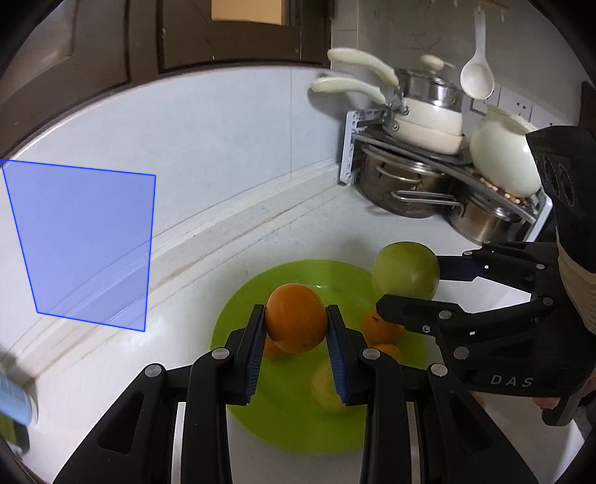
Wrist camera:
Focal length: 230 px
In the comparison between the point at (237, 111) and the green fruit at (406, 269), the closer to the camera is the green fruit at (406, 269).
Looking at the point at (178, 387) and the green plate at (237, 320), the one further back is the green plate at (237, 320).
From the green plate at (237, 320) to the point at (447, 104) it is 467 mm.
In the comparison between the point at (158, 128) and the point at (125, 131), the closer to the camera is the point at (125, 131).
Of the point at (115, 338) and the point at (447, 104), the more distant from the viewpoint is the point at (447, 104).
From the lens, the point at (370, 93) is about 296 mm away.
